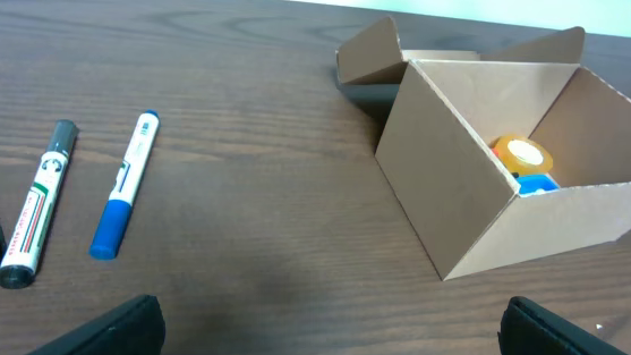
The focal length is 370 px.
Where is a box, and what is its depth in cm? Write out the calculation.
Position in the image: (468, 101)
Edges: (392, 187), (597, 76)
Size in pixels = √((597 - 392)² + (187 - 76)²) = 233 px
Actual size ≈ 21.4 cm
Depth = focal length × actual size / size in pixels = 370 × 21.4 / 233 = 34.0 cm
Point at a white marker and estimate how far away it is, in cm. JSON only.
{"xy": [118, 208], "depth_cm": 24.1}
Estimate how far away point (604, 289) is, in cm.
29.0
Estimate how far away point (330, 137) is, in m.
0.36
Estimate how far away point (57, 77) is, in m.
0.34
